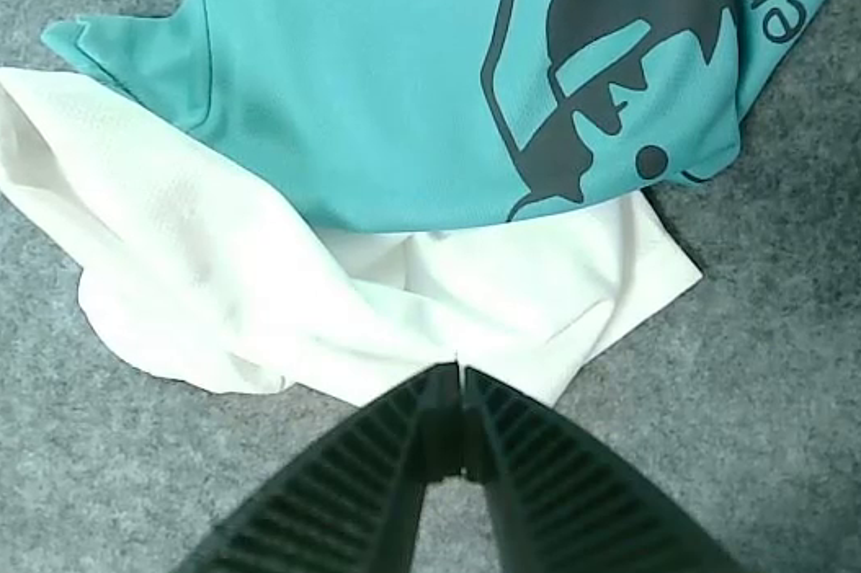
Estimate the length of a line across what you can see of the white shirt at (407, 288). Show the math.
Physical span ≈ 17.7 cm
Endpoints: (15, 206), (626, 334)
Span in pixels = √((626 − 15)² + (334 − 206)²) = 624 px
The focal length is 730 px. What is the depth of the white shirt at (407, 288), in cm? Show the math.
Depth = focal length × physical span ÷ span in pixels = 730 × 17.7 ÷ 624 = 20.7 cm
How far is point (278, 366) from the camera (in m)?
0.215
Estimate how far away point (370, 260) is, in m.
0.230
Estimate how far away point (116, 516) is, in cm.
27.7
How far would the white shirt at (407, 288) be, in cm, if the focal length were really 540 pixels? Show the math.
Depth = focal length × physical span ÷ span in pixels = 540 × 17.7 ÷ 624 = 15.3 cm
